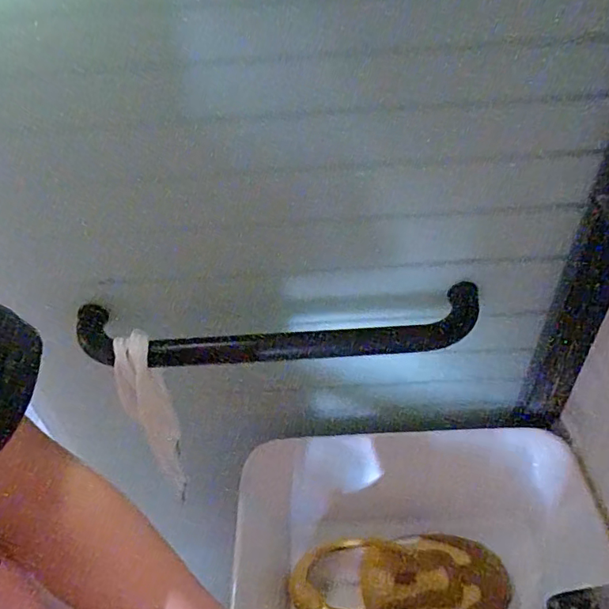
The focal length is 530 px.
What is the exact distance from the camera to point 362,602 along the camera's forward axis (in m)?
0.53

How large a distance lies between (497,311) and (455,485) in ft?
0.69

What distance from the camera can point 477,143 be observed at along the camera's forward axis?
376 mm

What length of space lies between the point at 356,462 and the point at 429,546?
11.1 centimetres

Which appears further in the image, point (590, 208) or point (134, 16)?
point (590, 208)

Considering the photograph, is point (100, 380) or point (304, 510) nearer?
point (100, 380)

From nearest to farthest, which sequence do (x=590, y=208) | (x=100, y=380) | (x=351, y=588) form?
(x=590, y=208), (x=100, y=380), (x=351, y=588)

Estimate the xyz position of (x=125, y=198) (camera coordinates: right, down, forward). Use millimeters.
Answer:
(-140, -83, 412)

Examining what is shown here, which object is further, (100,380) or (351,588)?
(351,588)

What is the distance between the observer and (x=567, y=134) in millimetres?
368

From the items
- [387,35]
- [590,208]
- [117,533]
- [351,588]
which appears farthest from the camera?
[351,588]

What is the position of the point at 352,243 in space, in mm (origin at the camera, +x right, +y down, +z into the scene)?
(40, -51, 440)

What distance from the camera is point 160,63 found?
0.33 meters

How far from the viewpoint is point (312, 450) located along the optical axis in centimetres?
57.5

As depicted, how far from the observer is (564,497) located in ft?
1.75

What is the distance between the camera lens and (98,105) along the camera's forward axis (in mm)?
359

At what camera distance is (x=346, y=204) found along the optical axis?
0.41 metres

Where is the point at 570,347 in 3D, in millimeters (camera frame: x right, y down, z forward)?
(265, 43, 526)

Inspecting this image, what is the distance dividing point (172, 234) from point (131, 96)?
0.383 feet

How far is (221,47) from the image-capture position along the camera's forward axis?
32.2 centimetres

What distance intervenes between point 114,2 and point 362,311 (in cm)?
30.6

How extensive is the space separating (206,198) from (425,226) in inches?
6.99

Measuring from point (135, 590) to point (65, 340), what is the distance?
0.22 meters
